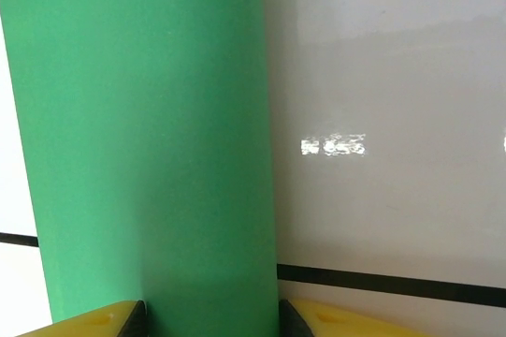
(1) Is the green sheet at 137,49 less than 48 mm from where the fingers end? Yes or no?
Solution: No
